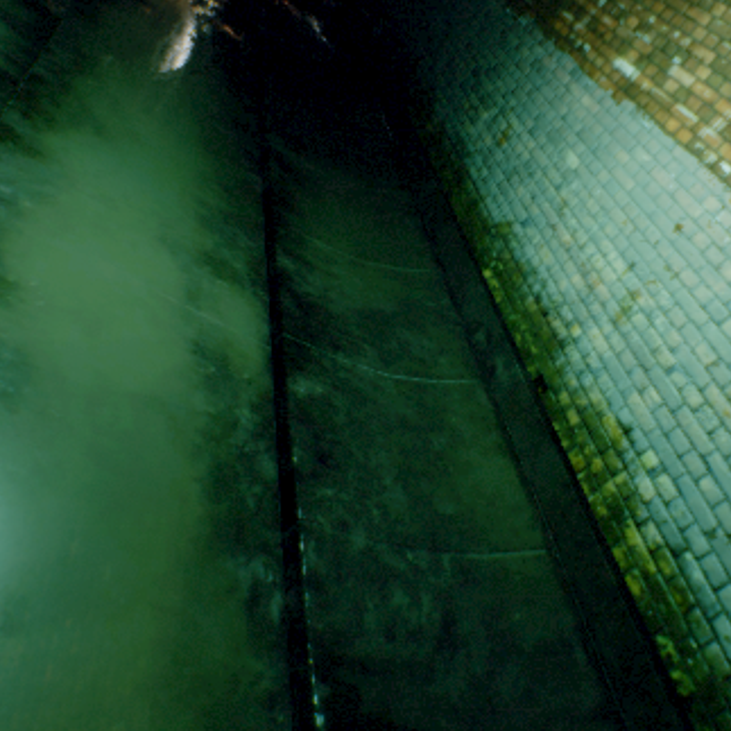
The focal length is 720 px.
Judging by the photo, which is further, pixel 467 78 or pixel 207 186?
pixel 467 78

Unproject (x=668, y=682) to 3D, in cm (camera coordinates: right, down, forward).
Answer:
(131, 135, 312)

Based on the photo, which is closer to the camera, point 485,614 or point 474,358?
point 485,614

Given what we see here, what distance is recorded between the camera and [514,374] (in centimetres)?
454

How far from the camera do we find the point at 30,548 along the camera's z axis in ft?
8.26

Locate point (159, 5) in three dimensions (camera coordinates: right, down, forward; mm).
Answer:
(-1907, -3408, 6815)

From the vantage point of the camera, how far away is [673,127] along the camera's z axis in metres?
4.38

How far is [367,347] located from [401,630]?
6.17ft

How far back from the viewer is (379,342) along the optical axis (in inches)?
184

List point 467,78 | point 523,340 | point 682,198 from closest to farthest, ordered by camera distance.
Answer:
point 682,198 < point 523,340 < point 467,78

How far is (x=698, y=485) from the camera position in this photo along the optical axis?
3366 millimetres

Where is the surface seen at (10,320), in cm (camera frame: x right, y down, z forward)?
(-138, -20, 308)

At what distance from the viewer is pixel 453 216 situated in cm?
602

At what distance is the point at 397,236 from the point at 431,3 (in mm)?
4464

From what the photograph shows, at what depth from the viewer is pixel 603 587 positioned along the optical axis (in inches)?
136

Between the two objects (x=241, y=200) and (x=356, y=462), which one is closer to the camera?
(x=356, y=462)

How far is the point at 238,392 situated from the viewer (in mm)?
3735

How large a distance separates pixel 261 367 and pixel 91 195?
1.29 m

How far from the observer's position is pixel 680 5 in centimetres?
472

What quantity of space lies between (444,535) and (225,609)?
1204 mm

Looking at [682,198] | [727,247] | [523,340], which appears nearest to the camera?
[727,247]

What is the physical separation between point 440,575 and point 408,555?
0.58 ft

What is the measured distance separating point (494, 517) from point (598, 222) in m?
2.11
